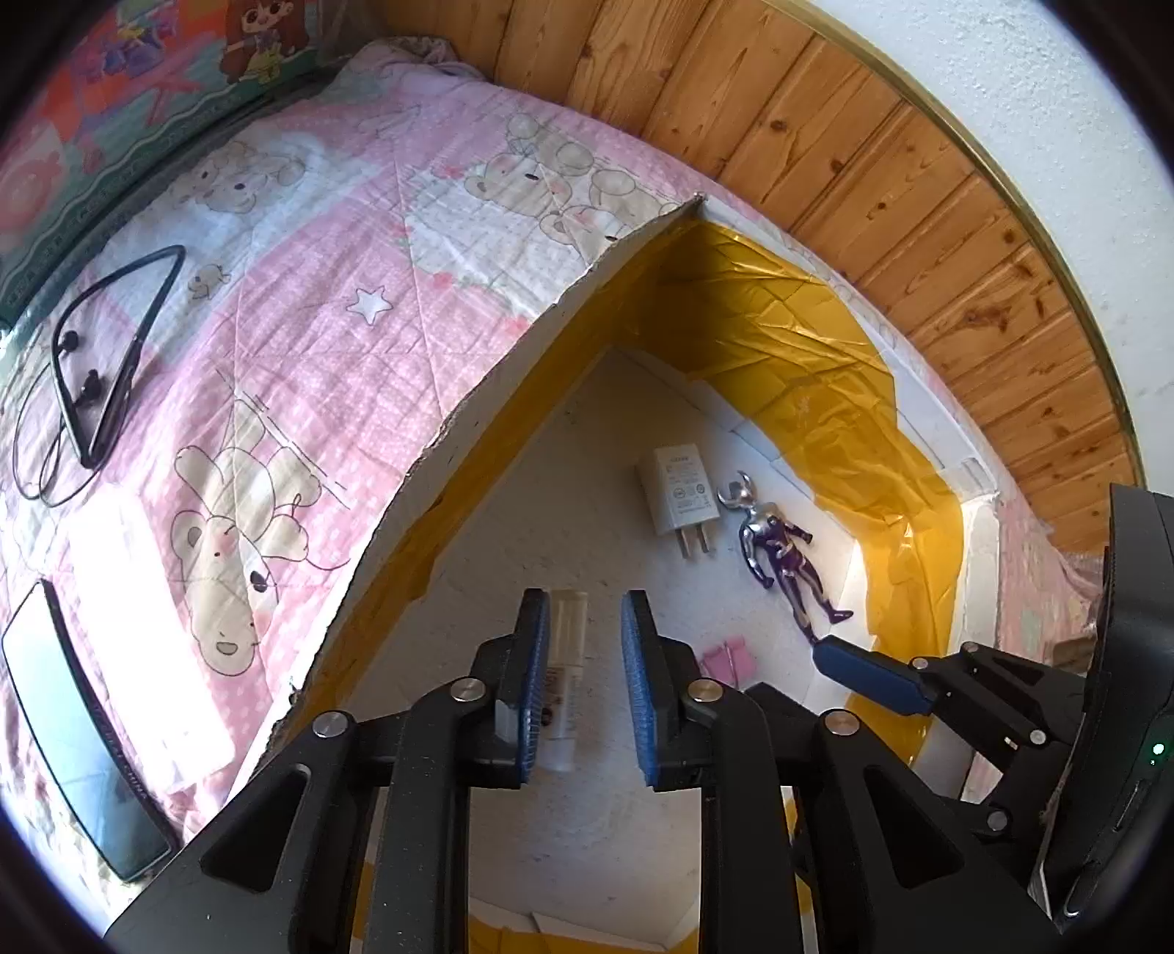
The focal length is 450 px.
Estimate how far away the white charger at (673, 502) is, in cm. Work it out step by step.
True size ≈ 3.3 cm
Edges: (650, 509), (711, 492)
Size in pixels = √((711 − 650)² + (509 − 492)²) = 63 px
Distance from the camera = focal length × true size / size in pixels = 450 × 3.3 / 63 = 23.6 cm
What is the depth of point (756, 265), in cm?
17.1
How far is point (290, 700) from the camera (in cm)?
6.7
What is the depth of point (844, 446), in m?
0.223
